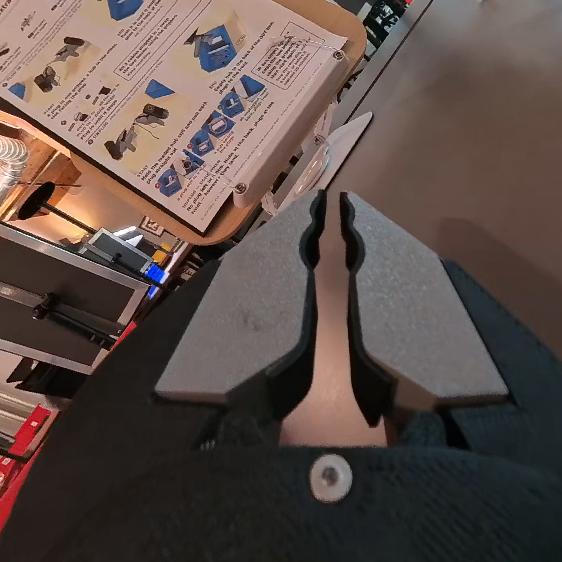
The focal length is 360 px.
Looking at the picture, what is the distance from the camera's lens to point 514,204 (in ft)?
0.539

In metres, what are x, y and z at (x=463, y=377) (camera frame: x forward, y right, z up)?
(0.066, 0.034, -0.017)

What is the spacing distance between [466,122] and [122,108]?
0.387 m

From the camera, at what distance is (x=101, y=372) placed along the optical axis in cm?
7.7

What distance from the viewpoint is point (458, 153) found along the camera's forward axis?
0.758ft

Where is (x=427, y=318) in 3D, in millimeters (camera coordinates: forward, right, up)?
(77, 32, -8)

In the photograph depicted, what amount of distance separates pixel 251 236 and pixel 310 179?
418 mm

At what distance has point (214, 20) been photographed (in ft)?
1.387

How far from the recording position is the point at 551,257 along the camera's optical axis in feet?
0.440

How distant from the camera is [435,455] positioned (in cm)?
5.4

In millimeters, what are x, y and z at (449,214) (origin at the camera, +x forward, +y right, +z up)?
(207, 105, 42)

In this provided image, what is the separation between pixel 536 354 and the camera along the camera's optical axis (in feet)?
0.221

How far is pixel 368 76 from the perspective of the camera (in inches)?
24.79

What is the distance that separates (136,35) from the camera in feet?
1.451
